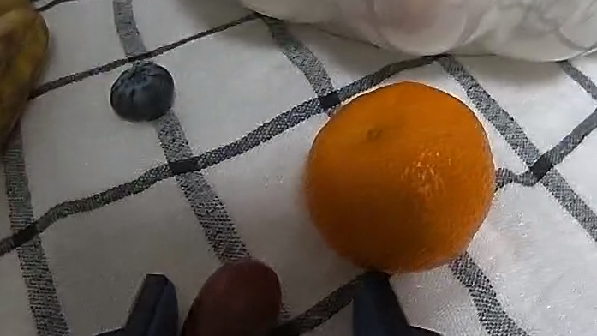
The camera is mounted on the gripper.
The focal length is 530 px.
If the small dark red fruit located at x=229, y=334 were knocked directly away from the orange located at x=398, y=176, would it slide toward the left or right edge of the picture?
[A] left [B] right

[A]

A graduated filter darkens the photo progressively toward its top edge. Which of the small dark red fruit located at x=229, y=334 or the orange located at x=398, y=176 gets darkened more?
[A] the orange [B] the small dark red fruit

[A]

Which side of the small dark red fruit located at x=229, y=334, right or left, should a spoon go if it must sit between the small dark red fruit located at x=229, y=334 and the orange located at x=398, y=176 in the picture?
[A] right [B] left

[A]

